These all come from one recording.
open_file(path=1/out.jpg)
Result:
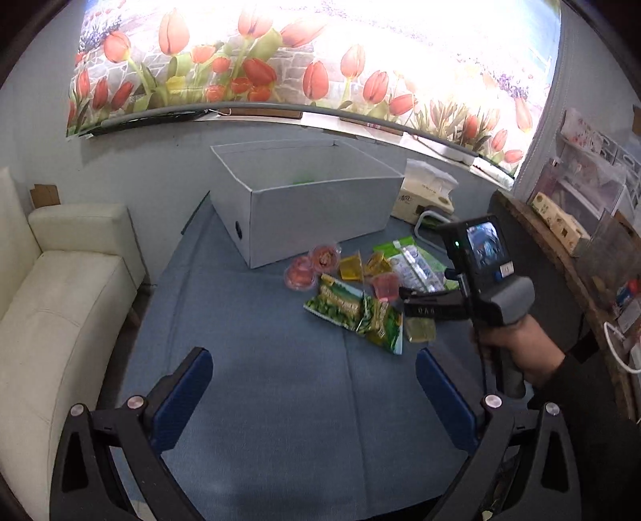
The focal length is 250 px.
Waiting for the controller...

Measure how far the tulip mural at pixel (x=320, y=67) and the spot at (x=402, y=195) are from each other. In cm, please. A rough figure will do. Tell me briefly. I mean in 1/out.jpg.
About 35 cm apart.
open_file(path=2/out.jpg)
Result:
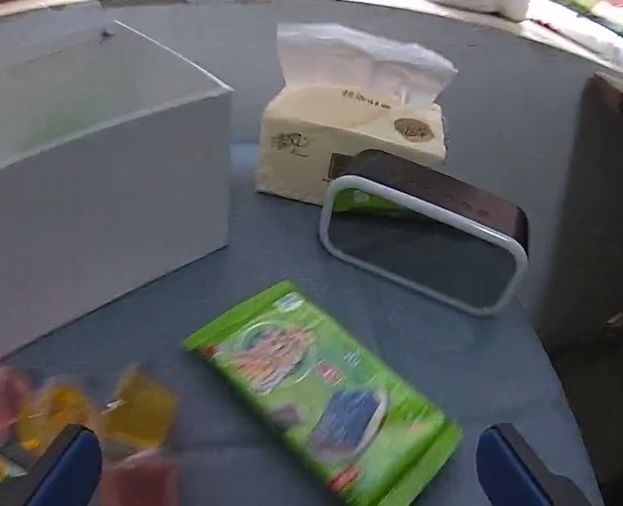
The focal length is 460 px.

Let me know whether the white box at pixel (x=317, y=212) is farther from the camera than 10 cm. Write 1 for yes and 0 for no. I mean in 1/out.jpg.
1
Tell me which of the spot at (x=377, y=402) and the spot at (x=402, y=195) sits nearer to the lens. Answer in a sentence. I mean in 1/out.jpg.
The spot at (x=377, y=402) is closer.
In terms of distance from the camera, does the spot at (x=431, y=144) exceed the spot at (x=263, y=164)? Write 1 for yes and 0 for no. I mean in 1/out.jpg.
1
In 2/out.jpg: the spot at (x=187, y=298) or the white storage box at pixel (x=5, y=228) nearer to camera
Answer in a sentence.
The white storage box at pixel (x=5, y=228) is closer to the camera.
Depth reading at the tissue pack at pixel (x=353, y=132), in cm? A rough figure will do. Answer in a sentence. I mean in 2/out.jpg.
The camera is 31 cm from the tissue pack at pixel (x=353, y=132).
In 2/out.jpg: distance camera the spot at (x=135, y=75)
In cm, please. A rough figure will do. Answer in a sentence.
Its depth is about 34 cm.
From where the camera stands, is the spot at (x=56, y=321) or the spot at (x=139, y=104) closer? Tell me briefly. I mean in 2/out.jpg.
The spot at (x=56, y=321), it seems.
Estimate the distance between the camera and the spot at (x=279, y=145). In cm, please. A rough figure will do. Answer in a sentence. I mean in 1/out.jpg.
The spot at (x=279, y=145) sits about 43 cm away.
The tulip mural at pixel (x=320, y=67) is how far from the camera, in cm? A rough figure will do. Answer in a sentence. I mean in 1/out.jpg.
The tulip mural at pixel (x=320, y=67) sits about 41 cm away.
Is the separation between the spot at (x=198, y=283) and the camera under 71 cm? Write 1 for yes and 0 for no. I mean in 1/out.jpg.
1
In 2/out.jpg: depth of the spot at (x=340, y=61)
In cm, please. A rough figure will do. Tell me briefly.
Looks like 31 cm.
